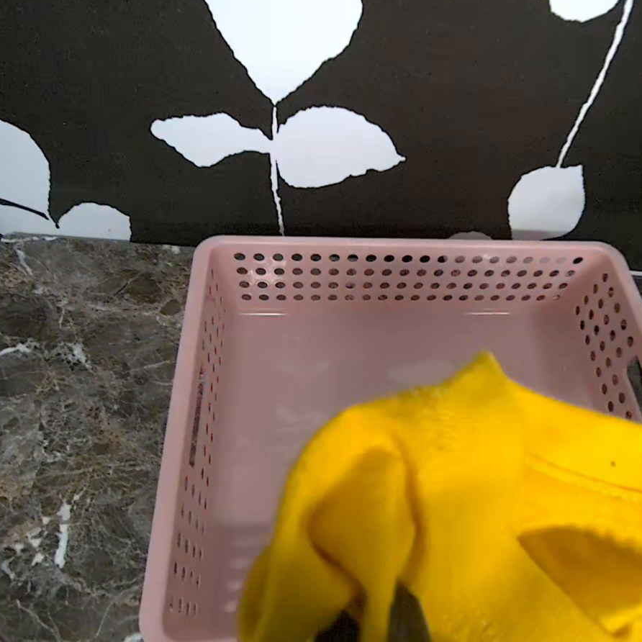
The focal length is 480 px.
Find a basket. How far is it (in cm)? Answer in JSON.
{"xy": [210, 282], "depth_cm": 35.5}
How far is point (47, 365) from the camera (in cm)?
38.7
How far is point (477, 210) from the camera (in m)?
0.446
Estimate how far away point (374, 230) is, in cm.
46.2
